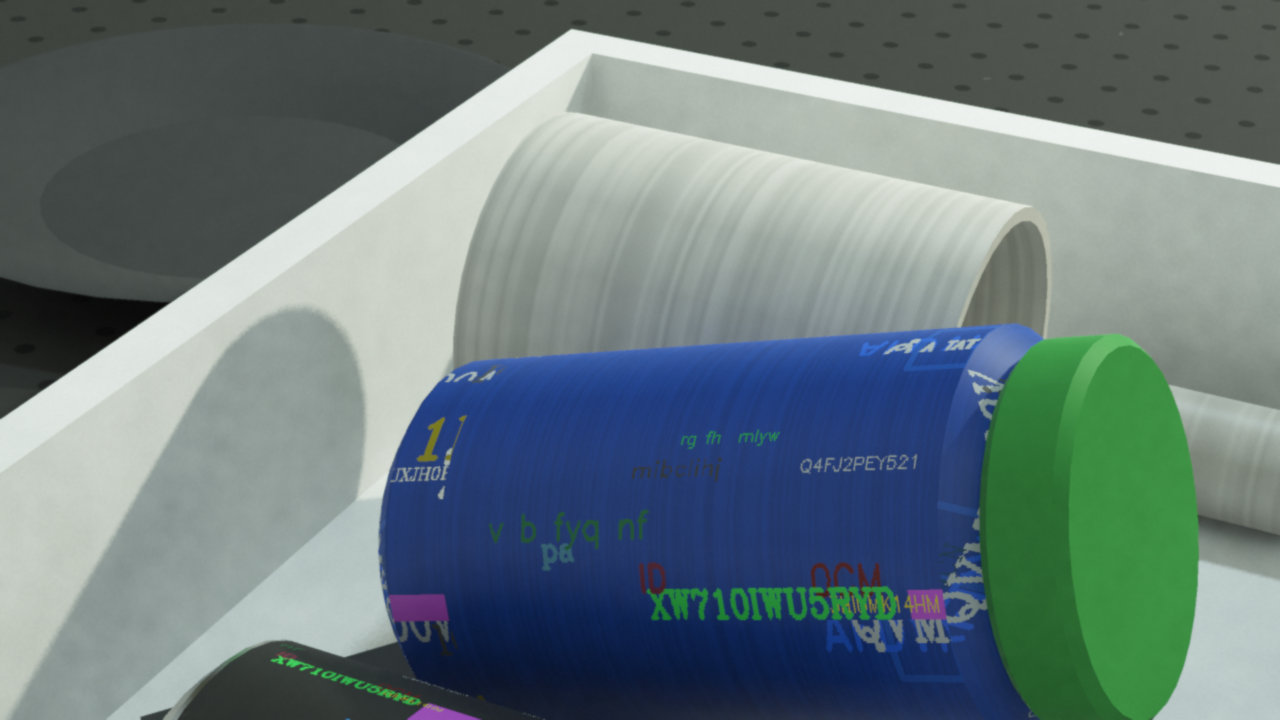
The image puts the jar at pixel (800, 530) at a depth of 40.5 centimetres.
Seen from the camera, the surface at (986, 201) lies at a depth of 52.2 centimetres.
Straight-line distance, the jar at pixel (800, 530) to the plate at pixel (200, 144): 42.2 centimetres.
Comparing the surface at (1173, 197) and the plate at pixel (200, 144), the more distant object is the plate at pixel (200, 144).
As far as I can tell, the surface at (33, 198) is 74.2 centimetres from the camera.
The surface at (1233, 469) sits 57.9 centimetres from the camera.
